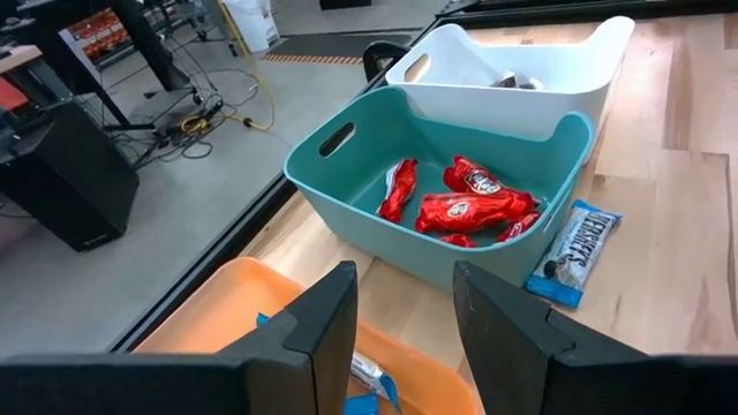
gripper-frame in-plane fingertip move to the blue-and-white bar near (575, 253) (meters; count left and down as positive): (-0.13, 0.06)
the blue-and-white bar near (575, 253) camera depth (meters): 0.25
